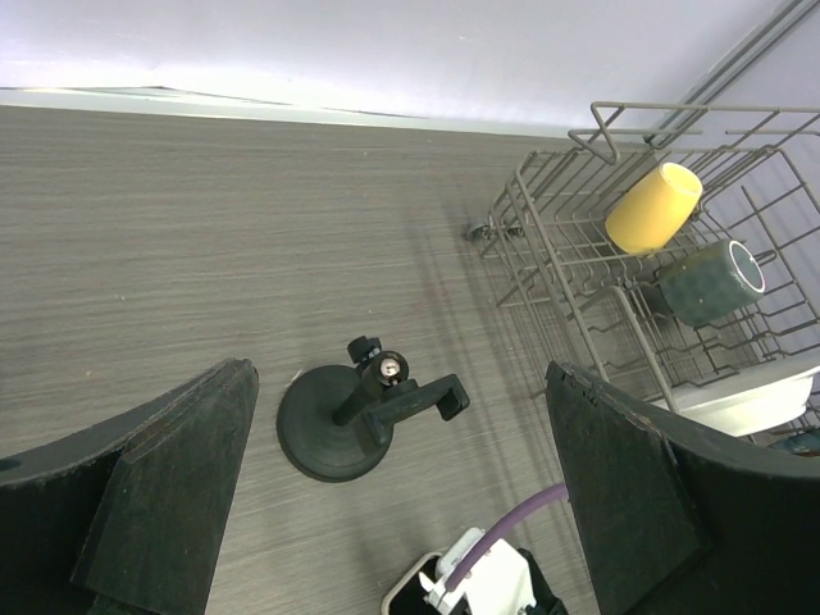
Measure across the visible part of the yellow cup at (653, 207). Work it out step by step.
Physical size ~ 7.6 cm
Edge pixels: (631, 188), (678, 229)
Apparent size = sqrt((678 - 631)**2 + (229 - 188)**2) = 62 px
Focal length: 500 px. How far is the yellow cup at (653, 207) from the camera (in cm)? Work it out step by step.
Distance = focal length * physical size / apparent size = 500 * 7.6 / 62 = 61.3 cm
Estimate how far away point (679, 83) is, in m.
0.82
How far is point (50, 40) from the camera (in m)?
0.51
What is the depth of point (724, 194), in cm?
78.5
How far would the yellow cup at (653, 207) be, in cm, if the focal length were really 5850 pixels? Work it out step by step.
Distance = focal length * physical size / apparent size = 5850 * 7.6 / 62 = 717.1 cm
